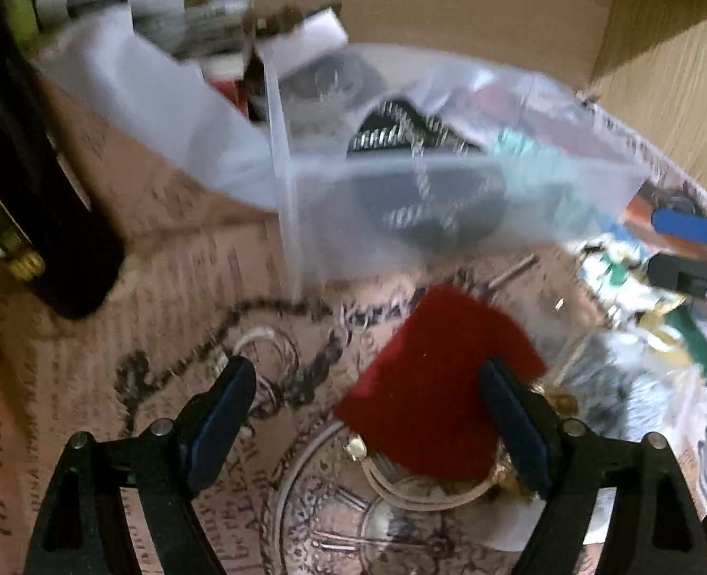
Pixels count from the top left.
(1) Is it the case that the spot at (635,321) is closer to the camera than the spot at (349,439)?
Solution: no
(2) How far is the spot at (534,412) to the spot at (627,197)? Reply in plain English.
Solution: Around 20.3 centimeters.
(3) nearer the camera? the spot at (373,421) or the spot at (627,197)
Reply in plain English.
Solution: Pretty sure it's the spot at (373,421).
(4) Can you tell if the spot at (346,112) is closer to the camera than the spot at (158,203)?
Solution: no
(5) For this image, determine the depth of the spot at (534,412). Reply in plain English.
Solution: The depth is 7.5 centimeters.
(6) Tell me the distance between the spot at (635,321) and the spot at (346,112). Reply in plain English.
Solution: About 27.3 centimeters, straight-line.
